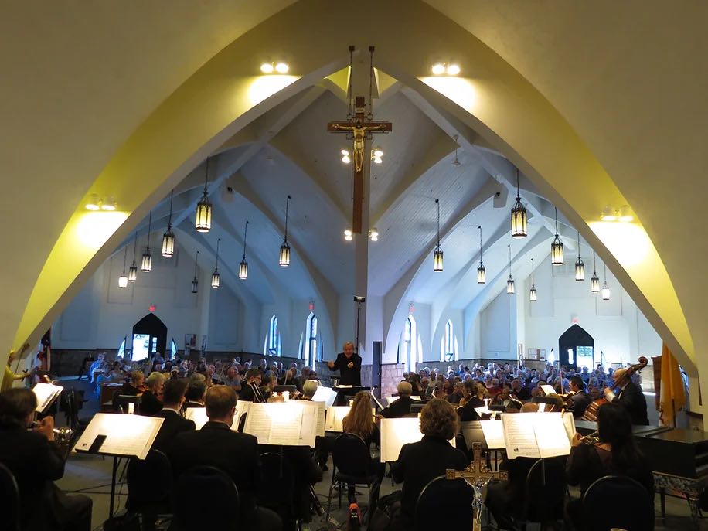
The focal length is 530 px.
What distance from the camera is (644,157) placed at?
203 inches

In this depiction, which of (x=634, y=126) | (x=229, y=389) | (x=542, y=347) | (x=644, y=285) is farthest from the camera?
(x=542, y=347)

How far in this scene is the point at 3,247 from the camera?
5.03 metres

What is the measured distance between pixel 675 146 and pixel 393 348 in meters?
13.0

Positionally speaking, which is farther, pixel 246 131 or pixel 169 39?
pixel 246 131

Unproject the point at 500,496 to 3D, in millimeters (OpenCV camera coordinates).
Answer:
(1211, 1911, 4367)

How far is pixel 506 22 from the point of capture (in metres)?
5.54

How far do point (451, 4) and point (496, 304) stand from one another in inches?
825

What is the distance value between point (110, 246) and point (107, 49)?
9.45ft

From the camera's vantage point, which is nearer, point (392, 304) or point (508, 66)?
point (508, 66)

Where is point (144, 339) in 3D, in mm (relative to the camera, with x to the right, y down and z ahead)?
(-9485, 3354, 23875)

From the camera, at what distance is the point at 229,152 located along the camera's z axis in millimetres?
13500

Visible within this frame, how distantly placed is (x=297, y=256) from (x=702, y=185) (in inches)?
487

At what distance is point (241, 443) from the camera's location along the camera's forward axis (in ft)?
11.0

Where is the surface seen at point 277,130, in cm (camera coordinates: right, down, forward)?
(-163, -287, 1121)

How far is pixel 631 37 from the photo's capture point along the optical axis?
14.4ft

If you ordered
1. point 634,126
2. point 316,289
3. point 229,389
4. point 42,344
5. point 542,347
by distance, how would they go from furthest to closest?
point 542,347
point 316,289
point 42,344
point 634,126
point 229,389

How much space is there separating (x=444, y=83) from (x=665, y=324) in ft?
13.4

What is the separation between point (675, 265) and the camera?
5520 mm

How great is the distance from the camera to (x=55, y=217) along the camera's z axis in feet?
18.1

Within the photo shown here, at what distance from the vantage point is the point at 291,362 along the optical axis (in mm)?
21109

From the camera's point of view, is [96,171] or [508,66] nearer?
[96,171]

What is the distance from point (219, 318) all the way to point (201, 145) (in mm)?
19575
